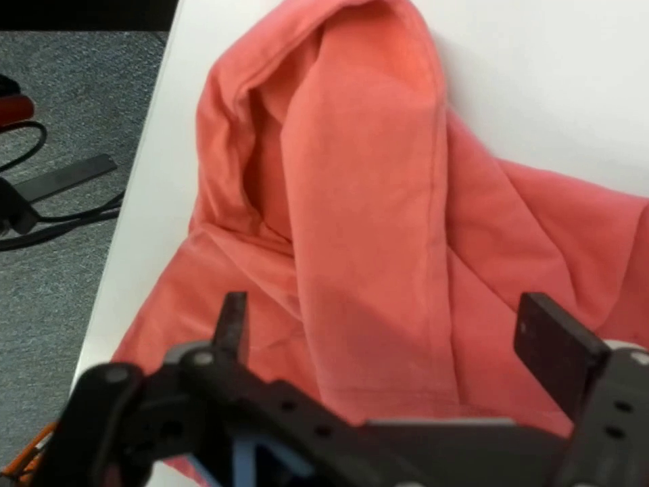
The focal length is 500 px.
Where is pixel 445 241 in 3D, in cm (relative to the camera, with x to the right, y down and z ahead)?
(5.4, -0.1, 23.0)

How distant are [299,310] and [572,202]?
134 millimetres

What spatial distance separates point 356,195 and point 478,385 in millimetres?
108

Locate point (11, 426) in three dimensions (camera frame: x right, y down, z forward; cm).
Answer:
(-107.8, 63.1, 162.5)

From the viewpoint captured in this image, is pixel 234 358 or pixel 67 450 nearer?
pixel 67 450

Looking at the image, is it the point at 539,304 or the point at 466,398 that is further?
the point at 466,398

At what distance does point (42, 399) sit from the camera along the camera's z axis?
1.537 m

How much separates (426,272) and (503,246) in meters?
0.036

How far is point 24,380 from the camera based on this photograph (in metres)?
1.518

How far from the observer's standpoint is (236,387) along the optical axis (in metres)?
0.100

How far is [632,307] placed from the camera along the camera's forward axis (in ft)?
0.769

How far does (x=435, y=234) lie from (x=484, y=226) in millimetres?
25

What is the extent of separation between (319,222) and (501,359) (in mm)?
105

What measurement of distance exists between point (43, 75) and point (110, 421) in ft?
4.155

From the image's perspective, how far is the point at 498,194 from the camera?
0.228m

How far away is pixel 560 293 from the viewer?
0.229 m

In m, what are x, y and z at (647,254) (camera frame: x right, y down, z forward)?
(0.138, 0.005, 0.224)

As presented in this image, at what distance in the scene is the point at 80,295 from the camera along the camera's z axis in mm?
1332

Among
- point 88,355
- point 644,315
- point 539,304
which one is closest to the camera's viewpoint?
point 539,304

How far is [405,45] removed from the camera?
0.210m

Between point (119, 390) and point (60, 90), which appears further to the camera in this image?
point (60, 90)

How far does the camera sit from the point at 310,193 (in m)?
0.227

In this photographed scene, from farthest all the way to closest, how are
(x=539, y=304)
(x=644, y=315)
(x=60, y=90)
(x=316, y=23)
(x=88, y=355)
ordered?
1. (x=60, y=90)
2. (x=88, y=355)
3. (x=644, y=315)
4. (x=316, y=23)
5. (x=539, y=304)
